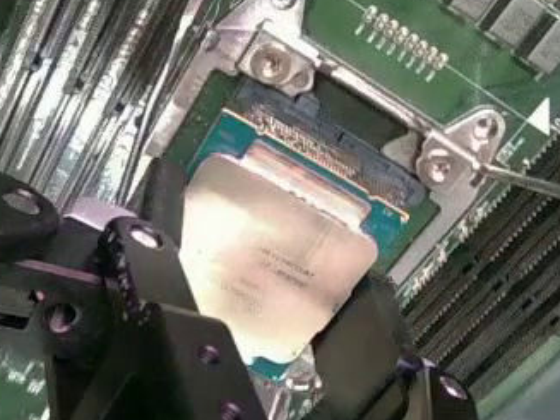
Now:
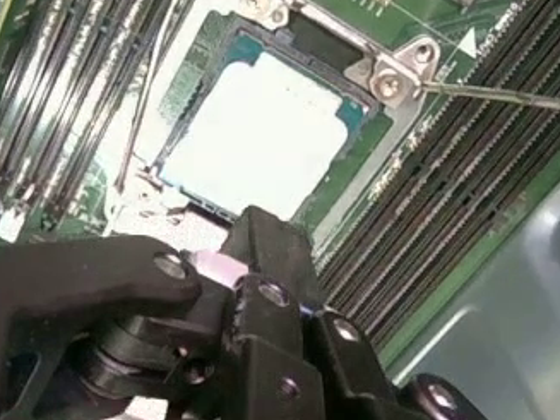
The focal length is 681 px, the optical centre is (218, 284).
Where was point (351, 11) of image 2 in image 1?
[395, 74]
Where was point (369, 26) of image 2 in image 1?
[416, 94]
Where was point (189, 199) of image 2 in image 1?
hidden
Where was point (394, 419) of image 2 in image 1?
on the gripper
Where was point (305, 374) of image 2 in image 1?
on the gripper
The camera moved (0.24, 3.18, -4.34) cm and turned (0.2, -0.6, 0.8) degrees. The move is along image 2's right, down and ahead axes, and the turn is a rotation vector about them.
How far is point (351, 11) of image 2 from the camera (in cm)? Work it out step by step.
Same point in image 1: (395, 74)
Lens distortion: small
Without the rotation = (395, 74) rotated by (-0.2, 0.6, -0.8) degrees = (399, 74)
Shift in y = 74 - 11 = 63 px
Pixels from centre = 74 - 284 = -210 px
Depth = (focal length * move down - pixels from centre * move ahead) / shift = (681 * 3.18 - (-210) * (-4.34)) / 63 = (2165.58 - 911.4) / 63 = 1254.18 / 63 = 19.9 cm
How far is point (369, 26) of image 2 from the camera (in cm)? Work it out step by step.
Same point in image 1: (416, 94)
Lens distortion: small
Without the rotation = (416, 94) rotated by (-0.2, 0.6, -0.8) degrees = (421, 93)
Shift in y = 93 - 26 = 67 px
Pixels from centre = 93 - 284 = -191 px
Depth = (focal length * move down - pixels from centre * move ahead) / shift = (681 * 3.18 - (-191) * (-4.34)) / 67 = (2165.58 - 828.94) / 67 = 1336.64 / 67 = 19.9 cm
